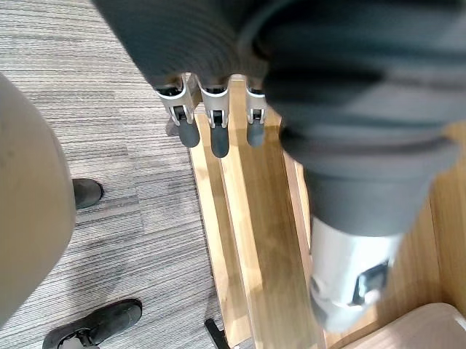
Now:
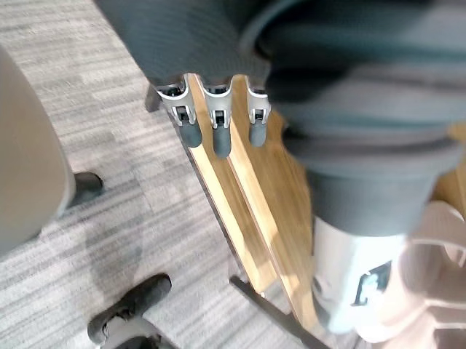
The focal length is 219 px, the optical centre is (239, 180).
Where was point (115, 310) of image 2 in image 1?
[77, 328]
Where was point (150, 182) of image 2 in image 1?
[149, 202]
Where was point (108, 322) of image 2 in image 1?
[65, 340]
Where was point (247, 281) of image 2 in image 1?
[222, 329]
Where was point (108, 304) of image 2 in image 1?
[72, 319]
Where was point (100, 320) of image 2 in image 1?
[59, 334]
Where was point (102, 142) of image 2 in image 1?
[114, 155]
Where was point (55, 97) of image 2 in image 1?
[84, 106]
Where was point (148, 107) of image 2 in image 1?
[167, 132]
